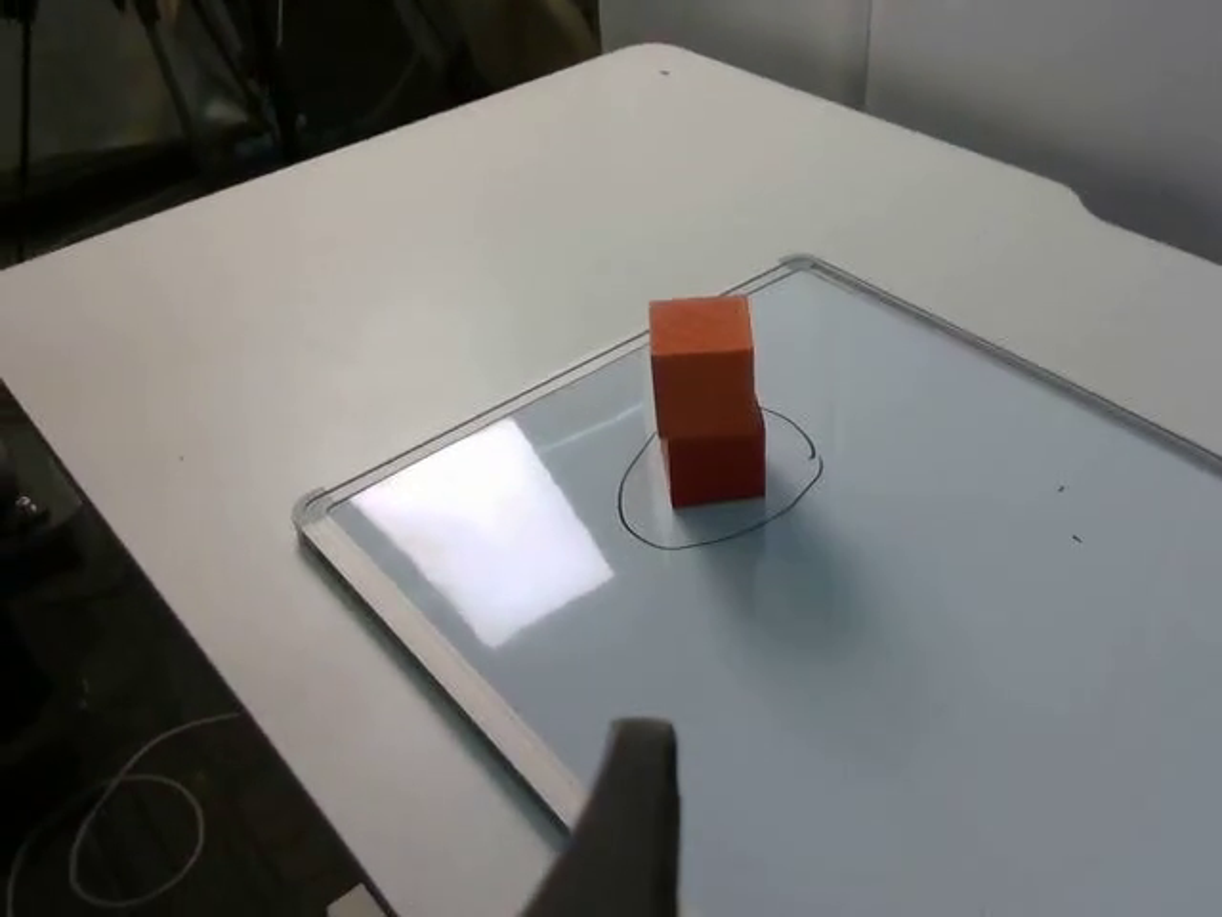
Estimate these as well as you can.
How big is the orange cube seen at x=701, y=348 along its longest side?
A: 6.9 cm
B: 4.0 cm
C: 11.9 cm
A
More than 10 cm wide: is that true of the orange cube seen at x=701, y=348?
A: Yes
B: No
B
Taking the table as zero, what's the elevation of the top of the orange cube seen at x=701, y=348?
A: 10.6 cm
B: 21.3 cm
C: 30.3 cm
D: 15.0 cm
A
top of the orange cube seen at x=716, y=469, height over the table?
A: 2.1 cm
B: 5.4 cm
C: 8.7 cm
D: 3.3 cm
B
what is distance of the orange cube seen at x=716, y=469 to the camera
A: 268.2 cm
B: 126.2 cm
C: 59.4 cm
C
